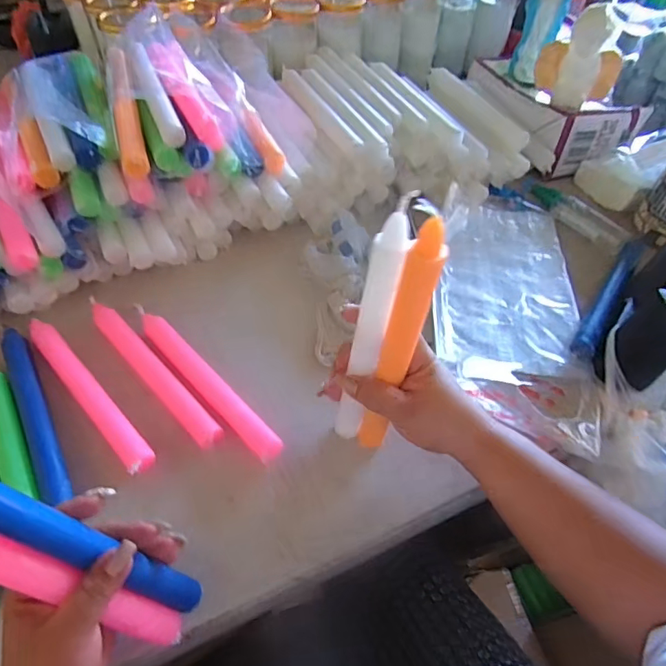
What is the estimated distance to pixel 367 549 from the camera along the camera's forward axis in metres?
0.369

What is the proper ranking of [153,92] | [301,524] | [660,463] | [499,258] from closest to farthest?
1. [301,524]
2. [660,463]
3. [153,92]
4. [499,258]

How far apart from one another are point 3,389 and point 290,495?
10.76 inches

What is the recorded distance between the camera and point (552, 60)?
70.4 cm

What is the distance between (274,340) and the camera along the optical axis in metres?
0.479

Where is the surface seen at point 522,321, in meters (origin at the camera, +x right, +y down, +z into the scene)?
(0.199, -0.009, 0.509)

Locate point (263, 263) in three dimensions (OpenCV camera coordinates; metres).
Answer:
(-0.079, -0.074, 0.551)

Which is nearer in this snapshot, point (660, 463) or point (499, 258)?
point (660, 463)

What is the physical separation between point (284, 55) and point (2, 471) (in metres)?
0.621

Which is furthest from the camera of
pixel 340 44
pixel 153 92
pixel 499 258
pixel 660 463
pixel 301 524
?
pixel 340 44

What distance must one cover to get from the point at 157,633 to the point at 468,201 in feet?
1.855

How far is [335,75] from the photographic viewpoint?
662 millimetres

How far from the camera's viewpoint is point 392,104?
1.982 feet

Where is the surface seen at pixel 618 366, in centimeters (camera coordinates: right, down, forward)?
(26.5, 3.4, 44.7)

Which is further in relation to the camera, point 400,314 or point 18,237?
point 18,237

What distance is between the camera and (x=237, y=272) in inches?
21.47

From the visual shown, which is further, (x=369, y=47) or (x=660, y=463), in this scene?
(x=369, y=47)

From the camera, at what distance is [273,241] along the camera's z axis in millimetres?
573

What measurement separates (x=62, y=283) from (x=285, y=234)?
9.64 inches

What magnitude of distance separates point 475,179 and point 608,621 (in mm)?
497

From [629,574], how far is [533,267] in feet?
1.170

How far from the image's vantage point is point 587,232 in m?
0.609

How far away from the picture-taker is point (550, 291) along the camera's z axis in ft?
1.770
